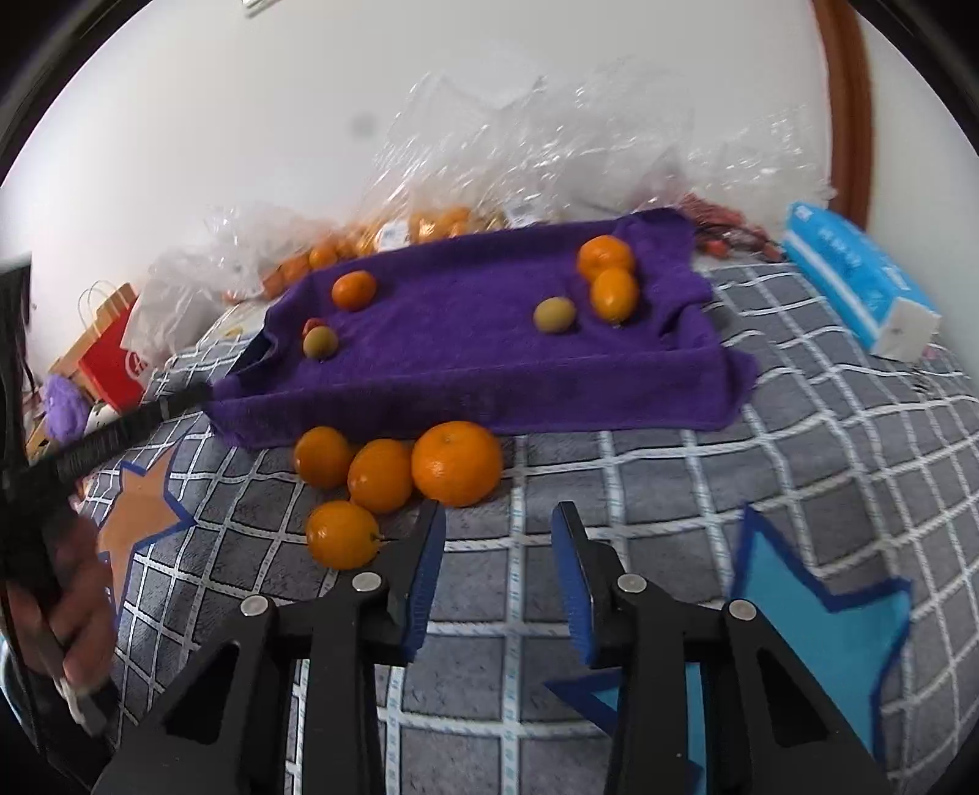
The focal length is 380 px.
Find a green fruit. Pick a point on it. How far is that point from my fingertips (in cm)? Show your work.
Where the fingertips would meet: pixel (499, 520), depth: about 12.9 cm
Green fruit: pixel (554, 315), depth: about 22.8 cm
Forward = object depth - fingertip depth = 22.8 - 12.9 = 9.9 cm
Right of the fingertips: about 3.5 cm
Down from the fingertips: about -10.0 cm
Distance = sqrt(forward^2 + right^2 + down^2) = sqrt(9.9^2 + 3.5^2 + (-10.0)^2) = 14.5 cm
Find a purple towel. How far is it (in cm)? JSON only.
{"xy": [465, 342], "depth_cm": 24.9}
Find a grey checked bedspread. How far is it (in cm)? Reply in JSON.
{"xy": [611, 489], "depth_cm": 16.0}
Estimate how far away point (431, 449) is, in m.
0.160
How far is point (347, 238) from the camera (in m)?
0.445
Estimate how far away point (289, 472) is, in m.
0.200
